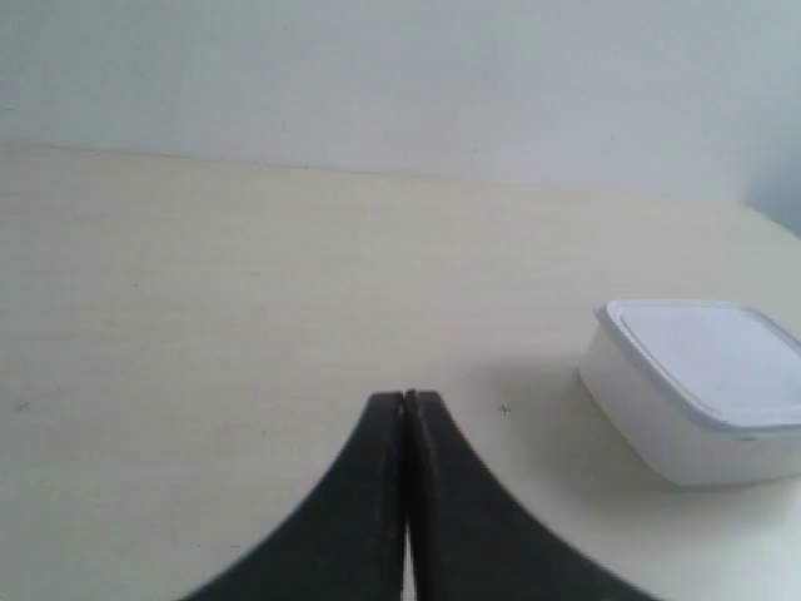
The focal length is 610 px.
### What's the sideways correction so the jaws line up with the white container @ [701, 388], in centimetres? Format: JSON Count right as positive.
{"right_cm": 19.6}

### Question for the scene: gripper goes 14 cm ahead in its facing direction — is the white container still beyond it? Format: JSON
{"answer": true}

